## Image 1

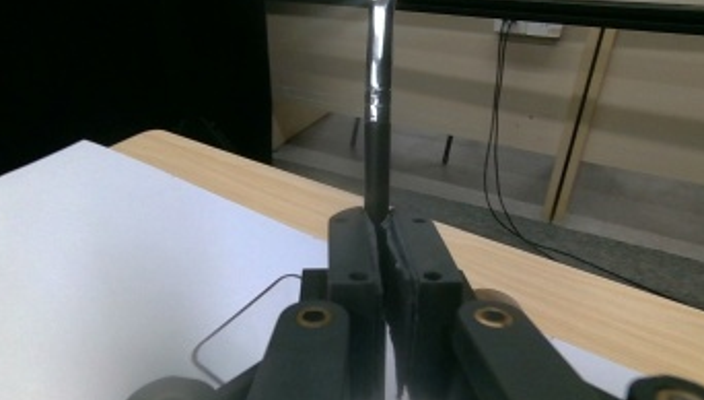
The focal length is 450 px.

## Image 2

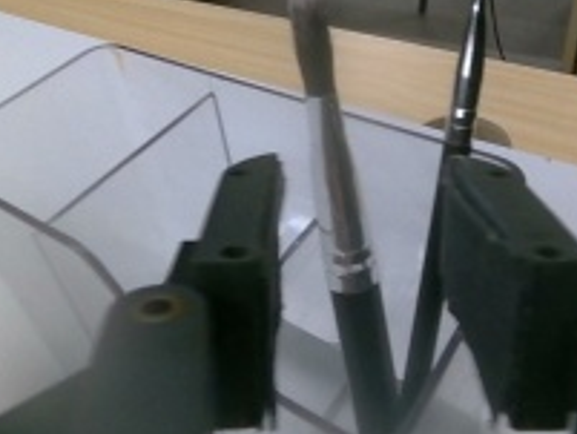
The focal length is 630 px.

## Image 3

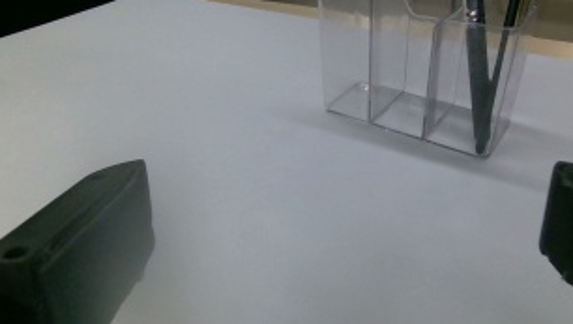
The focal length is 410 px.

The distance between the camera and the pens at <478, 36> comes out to 0.21 m.
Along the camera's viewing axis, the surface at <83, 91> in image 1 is 0.90 m out.
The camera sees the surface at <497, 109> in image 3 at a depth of 0.23 m.
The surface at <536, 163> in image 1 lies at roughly 1.67 m from the camera.
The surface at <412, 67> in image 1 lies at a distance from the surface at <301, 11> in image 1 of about 0.43 m.
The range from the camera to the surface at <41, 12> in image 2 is 0.49 m.
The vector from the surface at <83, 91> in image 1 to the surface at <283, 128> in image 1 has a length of 1.11 m.
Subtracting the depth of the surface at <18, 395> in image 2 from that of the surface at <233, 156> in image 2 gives -0.04 m.
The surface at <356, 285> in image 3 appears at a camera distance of 0.19 m.
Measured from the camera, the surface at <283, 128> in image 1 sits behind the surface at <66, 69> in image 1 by 1.12 m.
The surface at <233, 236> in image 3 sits 0.22 m from the camera.
